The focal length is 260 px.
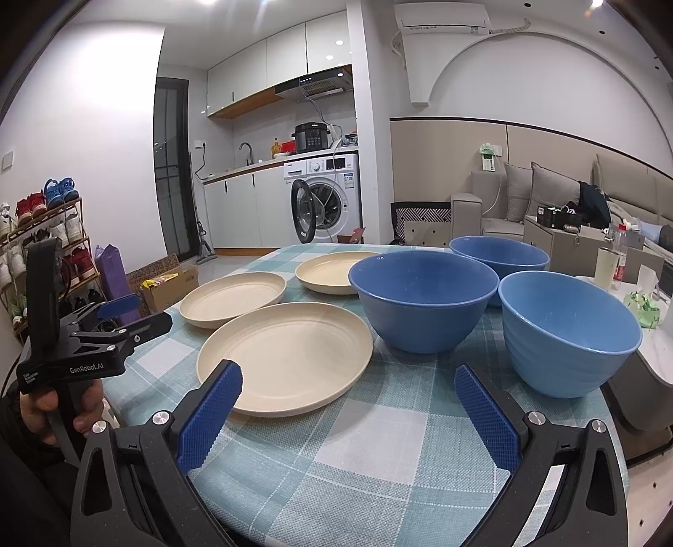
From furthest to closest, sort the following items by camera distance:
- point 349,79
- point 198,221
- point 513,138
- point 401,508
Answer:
point 198,221, point 349,79, point 513,138, point 401,508

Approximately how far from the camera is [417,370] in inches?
9.85

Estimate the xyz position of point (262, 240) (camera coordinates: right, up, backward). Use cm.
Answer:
(-83.0, 49.0, -235.5)

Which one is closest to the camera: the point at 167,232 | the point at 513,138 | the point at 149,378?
the point at 149,378

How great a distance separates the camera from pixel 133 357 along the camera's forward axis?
27.6cm

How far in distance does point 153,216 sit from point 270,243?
45.11 inches

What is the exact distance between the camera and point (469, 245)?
0.415 metres

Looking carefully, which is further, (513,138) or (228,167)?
(228,167)

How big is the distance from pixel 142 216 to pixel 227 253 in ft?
4.322

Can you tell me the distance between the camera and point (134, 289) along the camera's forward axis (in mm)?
1232

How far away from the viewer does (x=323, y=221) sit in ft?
6.210

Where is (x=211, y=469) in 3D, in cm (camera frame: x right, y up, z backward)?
(-10.9, -14.1, -14.6)

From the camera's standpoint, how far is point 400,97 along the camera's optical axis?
1787mm

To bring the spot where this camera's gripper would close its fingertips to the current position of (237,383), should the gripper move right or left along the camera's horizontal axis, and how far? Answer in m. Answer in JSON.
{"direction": "left", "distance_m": 0.049}

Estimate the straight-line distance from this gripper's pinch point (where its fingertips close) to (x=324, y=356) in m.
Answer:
0.155

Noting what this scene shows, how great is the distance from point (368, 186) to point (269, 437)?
5.886 ft

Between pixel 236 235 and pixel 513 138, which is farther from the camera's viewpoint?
pixel 236 235

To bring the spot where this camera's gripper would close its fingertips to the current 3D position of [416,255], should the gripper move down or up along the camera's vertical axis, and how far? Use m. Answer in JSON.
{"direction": "up", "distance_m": 0.085}

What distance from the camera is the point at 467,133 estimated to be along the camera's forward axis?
170.8 cm

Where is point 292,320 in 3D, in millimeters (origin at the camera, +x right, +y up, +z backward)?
(-76, -40, -344)

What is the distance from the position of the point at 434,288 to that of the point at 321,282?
22.3 cm

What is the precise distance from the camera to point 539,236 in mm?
867

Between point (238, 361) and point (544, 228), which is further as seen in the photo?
point (544, 228)

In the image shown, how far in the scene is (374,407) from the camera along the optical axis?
21.2 cm

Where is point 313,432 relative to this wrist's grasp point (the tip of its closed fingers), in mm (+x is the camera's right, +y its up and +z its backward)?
(-30, -80, -59)

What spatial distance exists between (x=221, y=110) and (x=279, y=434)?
10.274 ft

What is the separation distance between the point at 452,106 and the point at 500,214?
1.036m
